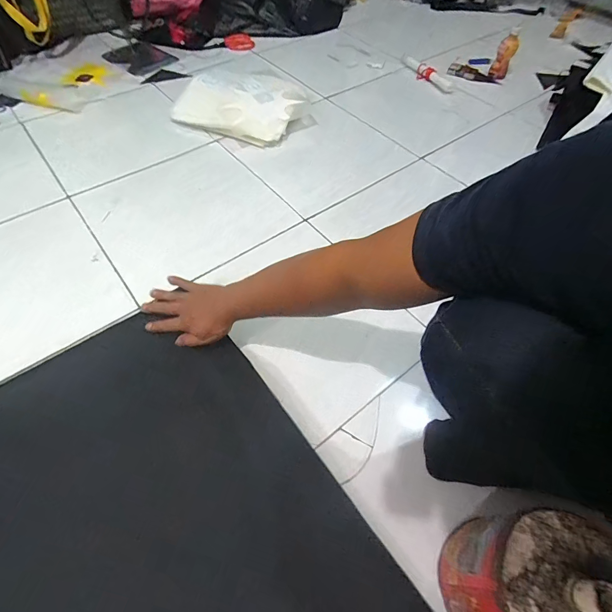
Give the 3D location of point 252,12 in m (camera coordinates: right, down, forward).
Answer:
(-0.191, -1.047, 1.274)

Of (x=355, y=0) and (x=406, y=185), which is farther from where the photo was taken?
(x=355, y=0)

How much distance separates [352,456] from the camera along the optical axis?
53.7cm

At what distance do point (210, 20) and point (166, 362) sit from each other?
139.9 cm

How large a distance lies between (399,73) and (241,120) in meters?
0.644

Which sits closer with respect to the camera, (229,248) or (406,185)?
(229,248)

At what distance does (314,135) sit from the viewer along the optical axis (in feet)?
3.334

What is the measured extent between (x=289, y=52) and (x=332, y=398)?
1302 mm

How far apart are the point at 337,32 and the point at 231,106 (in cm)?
69.4

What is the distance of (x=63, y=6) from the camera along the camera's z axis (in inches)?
45.07

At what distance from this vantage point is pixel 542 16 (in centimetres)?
156.6

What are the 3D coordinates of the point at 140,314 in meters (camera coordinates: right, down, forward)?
(-0.282, 0.015, 0.608)

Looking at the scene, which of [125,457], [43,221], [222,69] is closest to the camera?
[125,457]

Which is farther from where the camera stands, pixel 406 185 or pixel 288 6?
pixel 288 6

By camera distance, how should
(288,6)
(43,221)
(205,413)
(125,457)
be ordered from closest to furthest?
(125,457)
(205,413)
(43,221)
(288,6)

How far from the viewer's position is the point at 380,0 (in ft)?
5.132

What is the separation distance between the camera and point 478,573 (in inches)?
14.45

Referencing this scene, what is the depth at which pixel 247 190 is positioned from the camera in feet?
2.838

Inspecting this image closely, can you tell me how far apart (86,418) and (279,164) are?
0.752m

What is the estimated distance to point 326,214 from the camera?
82.6cm

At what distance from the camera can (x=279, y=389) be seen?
0.590m

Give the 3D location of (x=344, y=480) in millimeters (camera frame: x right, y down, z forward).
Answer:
(56, 252, 515)

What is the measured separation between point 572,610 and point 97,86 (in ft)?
5.002
